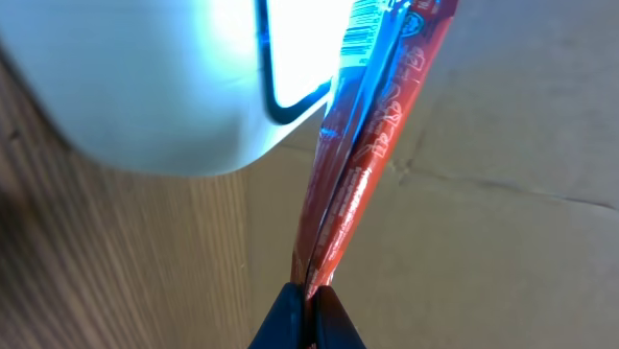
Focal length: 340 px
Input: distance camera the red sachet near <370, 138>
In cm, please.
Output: 8.6 cm
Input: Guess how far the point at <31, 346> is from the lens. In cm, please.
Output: 11.6 cm
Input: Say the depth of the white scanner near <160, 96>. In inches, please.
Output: 4.1 in
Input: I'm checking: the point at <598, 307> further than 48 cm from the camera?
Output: No
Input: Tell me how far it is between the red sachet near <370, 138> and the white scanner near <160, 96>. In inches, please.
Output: 2.6 in
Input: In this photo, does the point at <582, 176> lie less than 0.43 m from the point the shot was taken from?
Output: Yes
